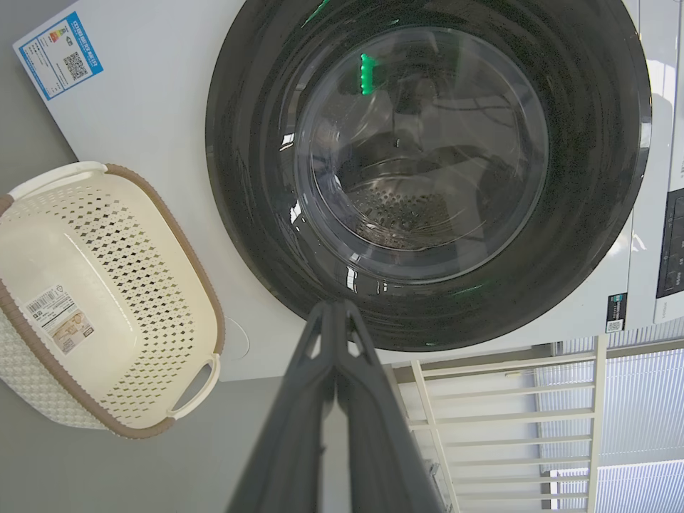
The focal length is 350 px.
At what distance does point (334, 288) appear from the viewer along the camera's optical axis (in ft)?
1.540

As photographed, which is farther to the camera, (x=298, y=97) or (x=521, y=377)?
(x=521, y=377)

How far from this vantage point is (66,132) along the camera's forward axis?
1.488ft

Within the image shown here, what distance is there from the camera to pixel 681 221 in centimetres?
39.0

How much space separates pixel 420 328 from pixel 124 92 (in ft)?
1.566

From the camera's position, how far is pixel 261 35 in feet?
1.109

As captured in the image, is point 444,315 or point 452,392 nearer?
point 444,315

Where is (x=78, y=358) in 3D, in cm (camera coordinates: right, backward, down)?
(-33.5, -43.6, 13.0)

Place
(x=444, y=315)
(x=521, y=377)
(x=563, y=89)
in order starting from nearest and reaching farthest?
(x=563, y=89) → (x=444, y=315) → (x=521, y=377)

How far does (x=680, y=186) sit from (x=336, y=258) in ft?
1.347

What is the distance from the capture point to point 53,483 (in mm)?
381

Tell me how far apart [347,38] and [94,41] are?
0.981 ft

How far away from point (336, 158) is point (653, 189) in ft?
1.198

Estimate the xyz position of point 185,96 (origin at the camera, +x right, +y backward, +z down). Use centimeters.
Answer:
(-18.6, -40.4, -18.9)

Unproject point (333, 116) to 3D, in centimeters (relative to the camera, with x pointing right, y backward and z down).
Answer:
(-1.1, -41.4, -16.8)

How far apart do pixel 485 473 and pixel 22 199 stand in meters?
2.127

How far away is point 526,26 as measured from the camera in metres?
0.313

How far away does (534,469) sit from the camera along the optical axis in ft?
5.602

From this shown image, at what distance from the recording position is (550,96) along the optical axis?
0.343m

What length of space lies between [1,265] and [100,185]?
0.135 metres

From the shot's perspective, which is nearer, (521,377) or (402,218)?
(402,218)

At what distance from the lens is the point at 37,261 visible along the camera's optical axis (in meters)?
0.413

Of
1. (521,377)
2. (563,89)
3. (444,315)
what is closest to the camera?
(563,89)
